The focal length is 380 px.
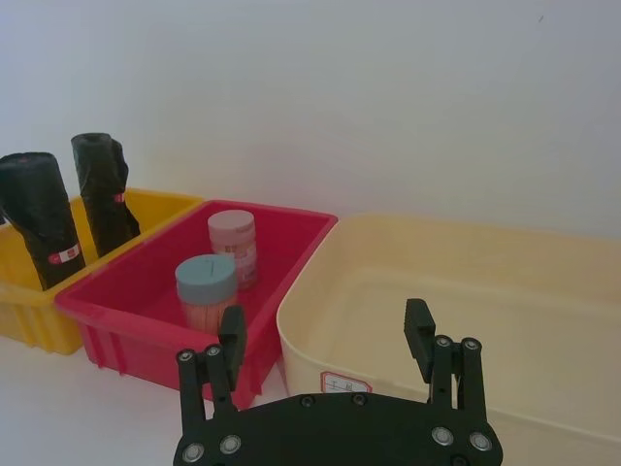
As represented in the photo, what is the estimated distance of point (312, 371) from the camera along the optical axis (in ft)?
0.778

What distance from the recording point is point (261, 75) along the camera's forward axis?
1.577 feet

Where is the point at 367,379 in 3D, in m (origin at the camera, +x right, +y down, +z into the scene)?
(0.031, 0.082, 0.213)

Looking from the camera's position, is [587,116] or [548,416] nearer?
[548,416]

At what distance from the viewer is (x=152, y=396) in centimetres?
30.8

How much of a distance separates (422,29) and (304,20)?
135 millimetres

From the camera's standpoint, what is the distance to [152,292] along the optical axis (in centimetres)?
39.5

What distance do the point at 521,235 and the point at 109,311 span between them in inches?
15.92

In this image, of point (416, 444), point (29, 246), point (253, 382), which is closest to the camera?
point (416, 444)

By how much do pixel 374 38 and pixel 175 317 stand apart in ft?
1.211

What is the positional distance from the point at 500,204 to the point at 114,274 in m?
0.425

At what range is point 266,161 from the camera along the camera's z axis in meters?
0.528

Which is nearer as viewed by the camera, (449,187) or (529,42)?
(529,42)

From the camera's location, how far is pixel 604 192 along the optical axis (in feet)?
1.325

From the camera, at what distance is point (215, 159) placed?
552 millimetres

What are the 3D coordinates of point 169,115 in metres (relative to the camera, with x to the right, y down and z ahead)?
(-0.205, -0.170, 0.546)

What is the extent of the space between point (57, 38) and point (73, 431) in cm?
55.0

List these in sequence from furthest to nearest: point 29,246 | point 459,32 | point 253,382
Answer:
point 459,32 → point 29,246 → point 253,382

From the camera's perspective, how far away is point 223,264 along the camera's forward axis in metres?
0.312

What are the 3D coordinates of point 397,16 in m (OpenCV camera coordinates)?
(0.091, -0.232, 0.405)

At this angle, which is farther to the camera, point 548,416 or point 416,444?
point 548,416

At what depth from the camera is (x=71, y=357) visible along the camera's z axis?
0.342 meters

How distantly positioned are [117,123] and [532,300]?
0.616 m
